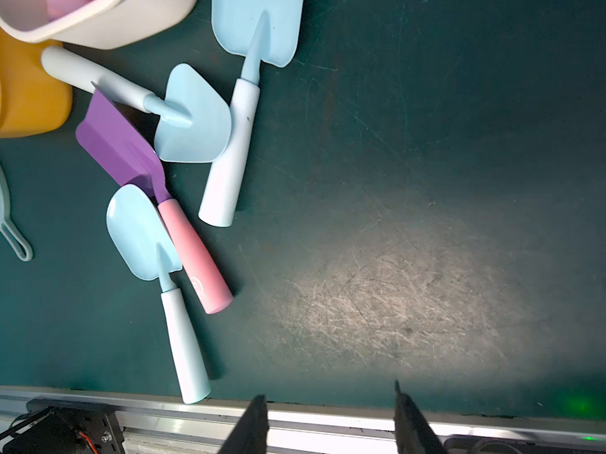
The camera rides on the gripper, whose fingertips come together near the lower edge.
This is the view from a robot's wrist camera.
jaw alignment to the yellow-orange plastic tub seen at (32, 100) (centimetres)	25.6 to the left, 8.0 up
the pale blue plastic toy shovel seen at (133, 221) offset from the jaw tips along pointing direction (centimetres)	20.5
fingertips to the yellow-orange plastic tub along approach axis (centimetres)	22.2
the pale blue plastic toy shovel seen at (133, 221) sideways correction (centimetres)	18.5 to the left
